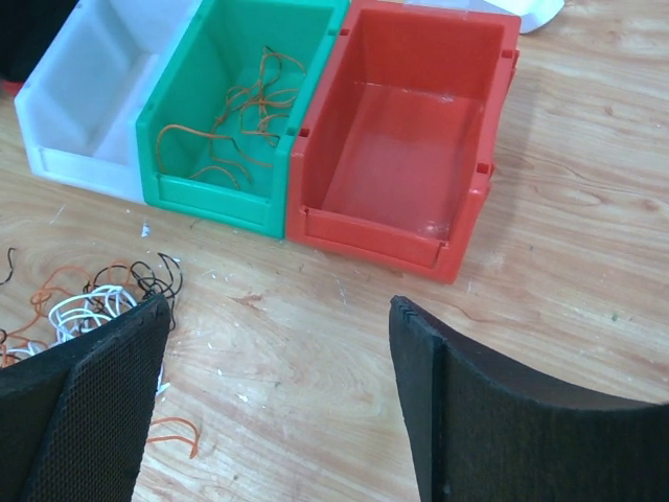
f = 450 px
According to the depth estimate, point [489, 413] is 0.075 m from the camera.
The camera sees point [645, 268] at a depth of 0.317 m.
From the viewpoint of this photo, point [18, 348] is 0.344 m away.
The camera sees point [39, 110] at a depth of 0.352 m.
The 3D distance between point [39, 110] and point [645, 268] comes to 0.473 m.
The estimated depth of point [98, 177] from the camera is 0.351 m.
